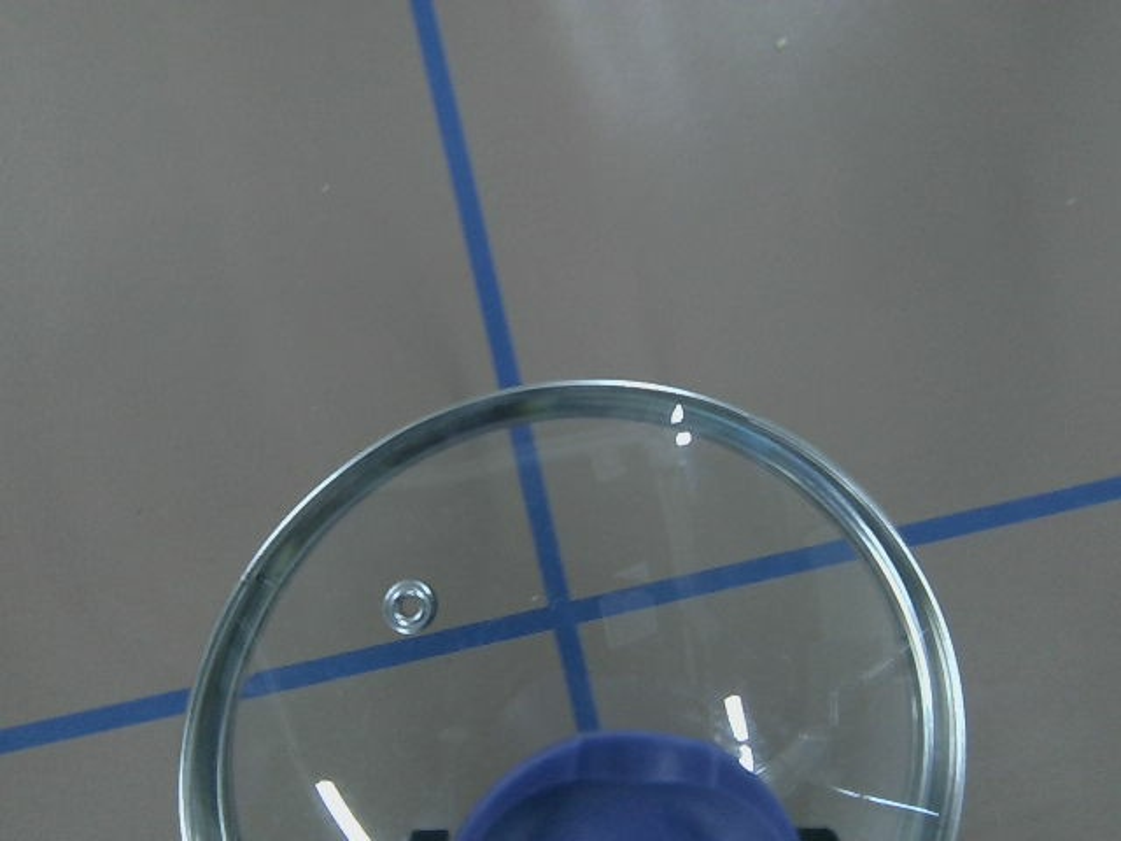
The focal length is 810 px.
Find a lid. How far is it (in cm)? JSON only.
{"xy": [550, 565], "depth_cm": 35.3}
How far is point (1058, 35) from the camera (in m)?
0.374
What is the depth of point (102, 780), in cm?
34.1
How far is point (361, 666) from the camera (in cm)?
34.8
